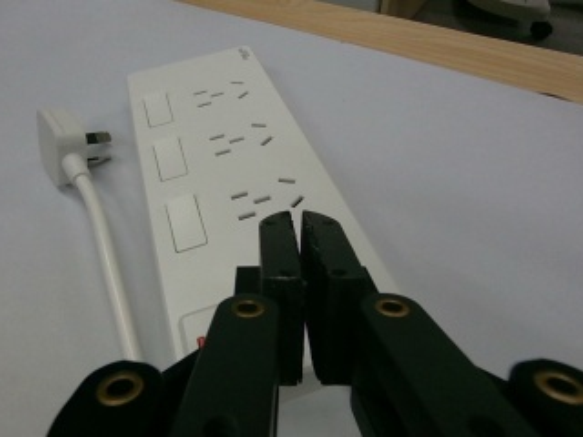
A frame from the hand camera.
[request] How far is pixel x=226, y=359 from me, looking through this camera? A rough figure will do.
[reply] ~2 inches
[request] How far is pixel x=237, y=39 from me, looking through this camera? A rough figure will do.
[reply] ~13 inches
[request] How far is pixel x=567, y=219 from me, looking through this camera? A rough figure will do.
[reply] ~8 inches
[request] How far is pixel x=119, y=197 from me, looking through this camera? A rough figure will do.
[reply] ~8 inches
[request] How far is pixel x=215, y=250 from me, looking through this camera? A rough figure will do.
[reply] ~6 inches
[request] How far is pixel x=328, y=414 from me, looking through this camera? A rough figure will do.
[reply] ~6 inches
